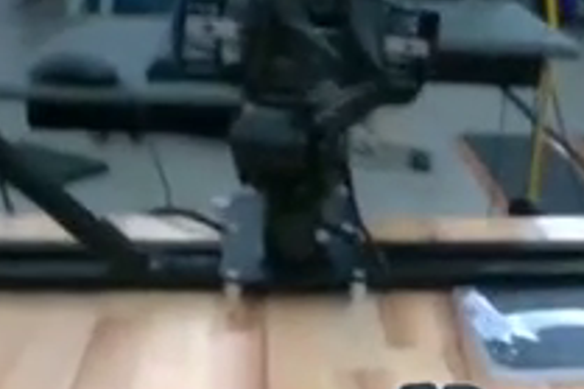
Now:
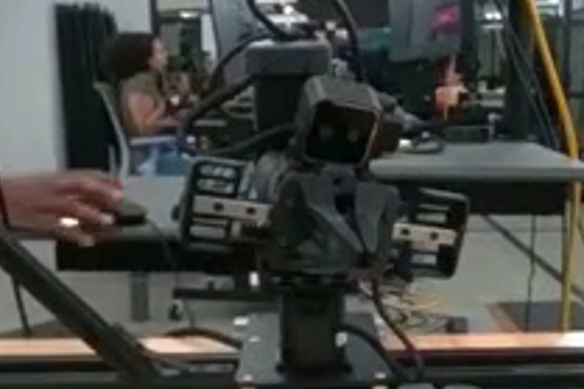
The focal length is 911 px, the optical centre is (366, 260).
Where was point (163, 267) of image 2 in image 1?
[136, 126]
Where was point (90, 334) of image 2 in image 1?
[75, 227]
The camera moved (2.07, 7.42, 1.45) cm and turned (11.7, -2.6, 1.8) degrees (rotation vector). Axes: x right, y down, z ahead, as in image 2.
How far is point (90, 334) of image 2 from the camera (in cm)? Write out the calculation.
Match in image 1: (75, 227)
Lens distortion: small
Corrected for the turn = (75, 227) rotated by (-11.7, 2.6, -1.8) degrees = (118, 422)
Parallax in y = 422 - 334 = 88 px
Pixels from centre = 422 - 260 = 162 px
Depth = (focal length · move down - pixels from centre · move ahead) / parallax = (911 · 7.42 - 162 · 1.45) / 88 = (6759.62 - 234.9) / 88 = 6524.72 / 88 = 74.1 cm
